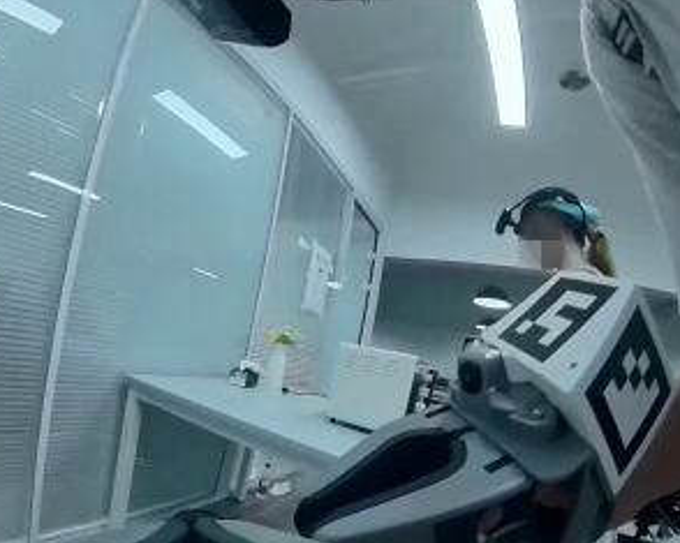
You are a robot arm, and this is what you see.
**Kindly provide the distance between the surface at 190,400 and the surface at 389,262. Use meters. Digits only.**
3.45

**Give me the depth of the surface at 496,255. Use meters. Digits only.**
3.67

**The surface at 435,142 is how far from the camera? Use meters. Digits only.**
4.06

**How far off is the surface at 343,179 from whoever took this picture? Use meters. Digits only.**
2.91

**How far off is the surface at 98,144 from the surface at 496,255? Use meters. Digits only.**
3.53

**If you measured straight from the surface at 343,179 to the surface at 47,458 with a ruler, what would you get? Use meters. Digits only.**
2.71

